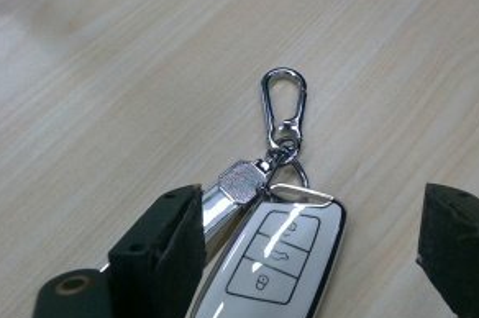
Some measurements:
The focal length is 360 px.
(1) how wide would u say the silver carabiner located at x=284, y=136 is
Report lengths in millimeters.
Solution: About 17 mm.
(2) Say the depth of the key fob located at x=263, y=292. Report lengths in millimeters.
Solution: About 128 mm.
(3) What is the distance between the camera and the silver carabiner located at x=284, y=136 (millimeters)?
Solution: About 163 mm.
